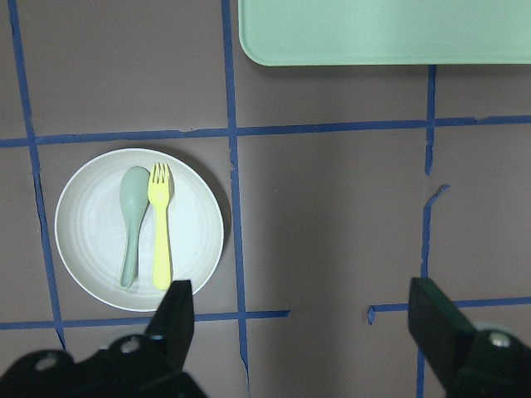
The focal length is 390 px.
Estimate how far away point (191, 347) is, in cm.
51.8
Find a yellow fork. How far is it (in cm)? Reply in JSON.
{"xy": [162, 240], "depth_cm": 48.1}
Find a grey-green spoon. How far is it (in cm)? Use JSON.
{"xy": [131, 225], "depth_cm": 47.8}
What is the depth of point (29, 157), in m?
0.468
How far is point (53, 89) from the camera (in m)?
0.453
